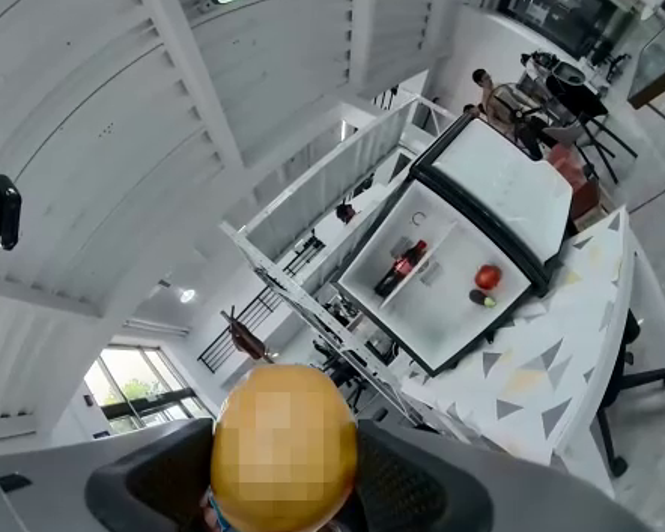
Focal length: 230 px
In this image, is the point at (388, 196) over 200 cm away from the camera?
No.
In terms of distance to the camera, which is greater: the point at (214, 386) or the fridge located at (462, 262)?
The point at (214, 386).
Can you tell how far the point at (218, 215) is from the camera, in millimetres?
1919 mm.
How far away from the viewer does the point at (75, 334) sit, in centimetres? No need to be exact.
114 cm.
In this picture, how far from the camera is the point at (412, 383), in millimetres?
769 mm.
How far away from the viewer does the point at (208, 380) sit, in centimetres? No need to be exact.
535 cm.
